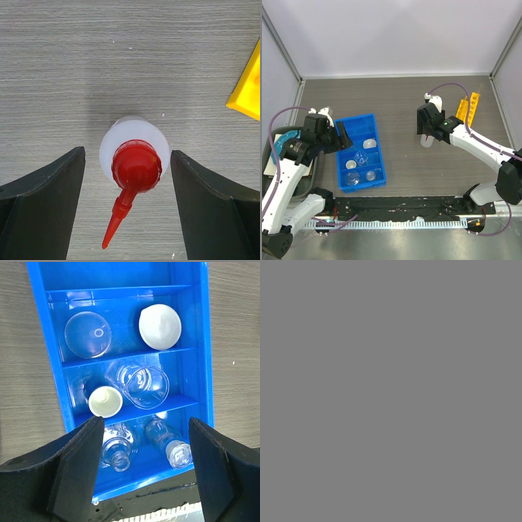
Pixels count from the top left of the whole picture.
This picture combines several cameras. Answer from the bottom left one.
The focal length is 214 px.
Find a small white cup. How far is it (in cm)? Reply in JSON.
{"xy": [105, 401], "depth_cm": 29.3}
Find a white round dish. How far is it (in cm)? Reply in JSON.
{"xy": [159, 327], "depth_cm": 31.4}
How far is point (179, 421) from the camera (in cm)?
38.0
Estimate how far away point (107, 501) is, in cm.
37.0
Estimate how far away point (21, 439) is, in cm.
30.1
